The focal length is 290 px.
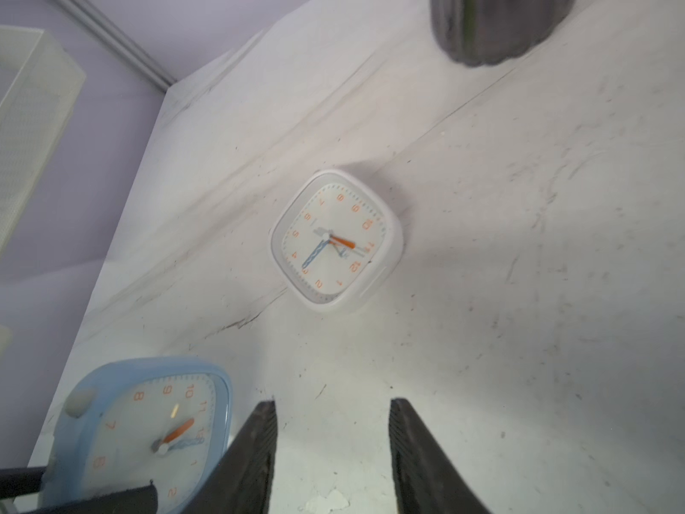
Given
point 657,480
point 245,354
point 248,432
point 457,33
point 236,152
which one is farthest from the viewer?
point 236,152

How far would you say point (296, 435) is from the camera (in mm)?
221

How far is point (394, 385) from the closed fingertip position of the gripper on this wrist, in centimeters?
11.5

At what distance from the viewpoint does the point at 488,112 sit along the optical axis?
0.744 feet

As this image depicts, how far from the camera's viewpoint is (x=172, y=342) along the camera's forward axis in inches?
12.90

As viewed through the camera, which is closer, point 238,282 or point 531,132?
point 531,132

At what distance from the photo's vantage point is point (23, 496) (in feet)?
0.46

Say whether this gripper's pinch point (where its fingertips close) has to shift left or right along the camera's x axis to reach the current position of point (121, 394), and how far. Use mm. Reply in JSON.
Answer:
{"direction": "left", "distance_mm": 121}

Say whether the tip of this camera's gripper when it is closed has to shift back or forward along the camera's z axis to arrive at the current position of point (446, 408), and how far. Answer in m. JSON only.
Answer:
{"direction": "forward", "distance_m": 0.085}

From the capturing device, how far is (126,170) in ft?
1.81

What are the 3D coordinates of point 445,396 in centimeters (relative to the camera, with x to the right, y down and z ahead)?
(6.3, 8.0, 18.3)

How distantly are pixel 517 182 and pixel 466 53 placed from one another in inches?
4.28

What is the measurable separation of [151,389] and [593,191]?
0.29 metres

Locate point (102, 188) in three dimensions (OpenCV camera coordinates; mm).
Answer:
(-454, -120, 518)

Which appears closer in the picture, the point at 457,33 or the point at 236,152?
the point at 457,33

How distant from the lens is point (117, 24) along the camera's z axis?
51.1 cm

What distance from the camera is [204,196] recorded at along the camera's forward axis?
39.0 cm

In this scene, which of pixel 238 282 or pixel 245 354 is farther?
pixel 238 282

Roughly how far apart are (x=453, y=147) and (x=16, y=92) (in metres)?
0.49

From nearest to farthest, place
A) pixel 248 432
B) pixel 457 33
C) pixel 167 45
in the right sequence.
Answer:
pixel 248 432 < pixel 457 33 < pixel 167 45

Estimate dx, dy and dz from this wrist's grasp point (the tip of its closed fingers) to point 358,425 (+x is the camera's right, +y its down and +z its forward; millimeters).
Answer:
(14, 60, 106)

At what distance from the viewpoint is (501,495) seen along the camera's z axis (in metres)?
0.16

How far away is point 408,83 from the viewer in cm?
27.5

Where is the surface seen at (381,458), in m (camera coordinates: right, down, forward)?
(0.024, 0.121, 0.189)

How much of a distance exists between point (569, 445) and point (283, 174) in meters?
0.31

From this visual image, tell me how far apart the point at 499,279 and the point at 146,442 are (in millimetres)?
235

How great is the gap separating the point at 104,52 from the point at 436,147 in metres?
0.66
